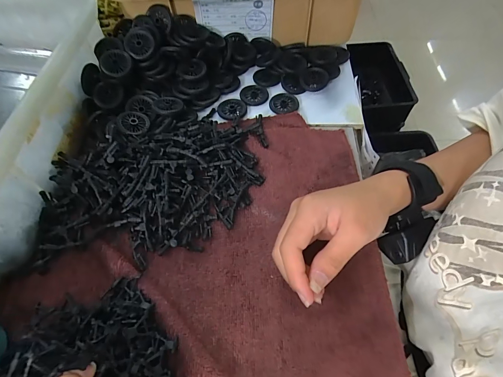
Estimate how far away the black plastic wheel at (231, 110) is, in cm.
38.9
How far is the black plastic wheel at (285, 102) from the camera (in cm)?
38.8
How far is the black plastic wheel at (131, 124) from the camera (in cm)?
35.7
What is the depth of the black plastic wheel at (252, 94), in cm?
40.2
